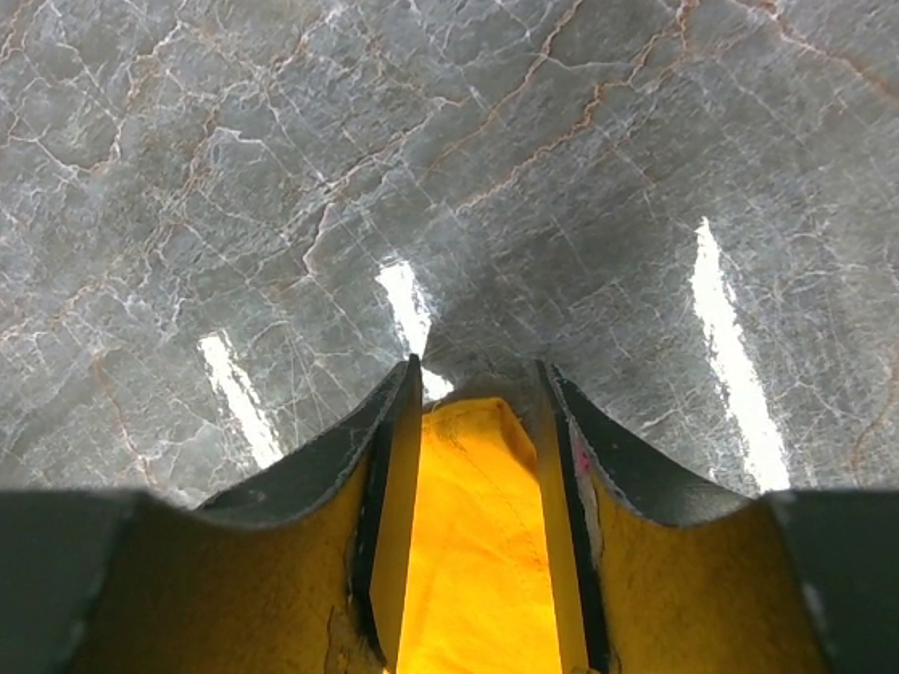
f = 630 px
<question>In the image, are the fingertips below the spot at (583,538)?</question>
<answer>nope</answer>
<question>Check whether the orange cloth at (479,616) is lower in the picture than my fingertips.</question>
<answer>yep</answer>
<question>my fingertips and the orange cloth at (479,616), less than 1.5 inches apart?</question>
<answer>nope</answer>
